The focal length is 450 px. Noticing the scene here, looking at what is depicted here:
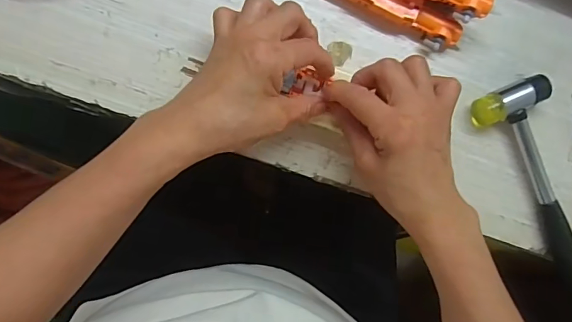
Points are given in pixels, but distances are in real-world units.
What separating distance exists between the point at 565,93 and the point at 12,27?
43.8 cm

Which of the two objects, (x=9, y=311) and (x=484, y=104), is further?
(x=484, y=104)

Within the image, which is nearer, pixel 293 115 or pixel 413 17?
pixel 293 115

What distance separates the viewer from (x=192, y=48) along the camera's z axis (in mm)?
351

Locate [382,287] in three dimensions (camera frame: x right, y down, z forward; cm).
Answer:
(13.0, 16.9, 58.9)

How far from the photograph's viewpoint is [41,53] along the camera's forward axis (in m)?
0.343

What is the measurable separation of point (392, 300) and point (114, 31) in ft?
1.483

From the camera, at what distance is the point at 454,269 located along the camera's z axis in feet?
0.947

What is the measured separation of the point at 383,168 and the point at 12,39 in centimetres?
28.0

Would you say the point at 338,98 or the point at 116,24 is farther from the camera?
the point at 116,24

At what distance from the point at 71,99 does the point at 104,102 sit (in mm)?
23

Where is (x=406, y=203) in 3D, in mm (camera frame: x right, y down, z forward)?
(77, 27, 285)

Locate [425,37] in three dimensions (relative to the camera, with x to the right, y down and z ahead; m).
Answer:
(0.112, -0.099, 0.363)

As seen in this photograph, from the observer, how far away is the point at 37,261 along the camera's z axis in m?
0.273

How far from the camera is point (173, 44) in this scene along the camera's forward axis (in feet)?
1.148

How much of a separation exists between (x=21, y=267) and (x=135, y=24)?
18.6 cm

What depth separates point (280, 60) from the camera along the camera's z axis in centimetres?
27.5

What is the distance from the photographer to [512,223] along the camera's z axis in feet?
1.229

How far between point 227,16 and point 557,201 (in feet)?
0.988

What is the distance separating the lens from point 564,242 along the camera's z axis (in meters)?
0.367

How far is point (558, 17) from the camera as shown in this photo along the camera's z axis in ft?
1.241
